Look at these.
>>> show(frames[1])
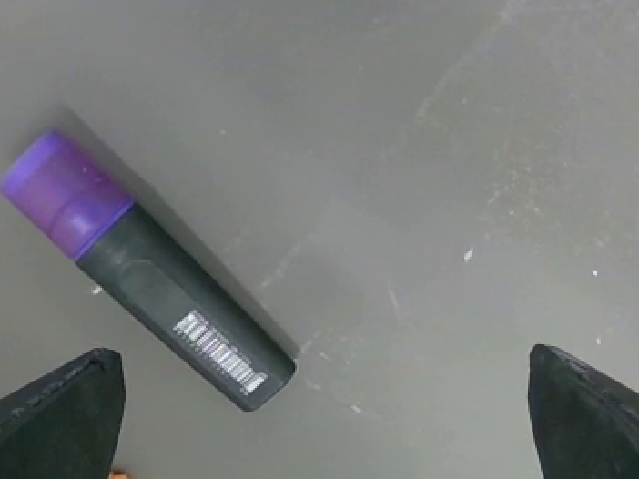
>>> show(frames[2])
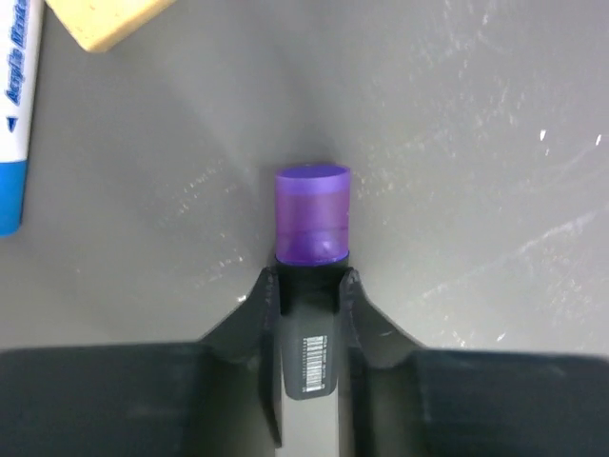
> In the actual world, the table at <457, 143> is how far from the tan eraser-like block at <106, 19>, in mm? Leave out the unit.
115
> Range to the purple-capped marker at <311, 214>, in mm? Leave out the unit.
120
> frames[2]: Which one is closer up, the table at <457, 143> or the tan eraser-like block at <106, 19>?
tan eraser-like block
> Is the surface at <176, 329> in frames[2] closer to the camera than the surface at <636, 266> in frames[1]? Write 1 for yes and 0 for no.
1
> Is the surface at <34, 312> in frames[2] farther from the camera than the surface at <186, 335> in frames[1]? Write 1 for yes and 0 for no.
0
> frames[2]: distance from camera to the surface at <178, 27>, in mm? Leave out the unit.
111
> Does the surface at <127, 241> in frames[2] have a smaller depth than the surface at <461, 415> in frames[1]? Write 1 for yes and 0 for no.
1
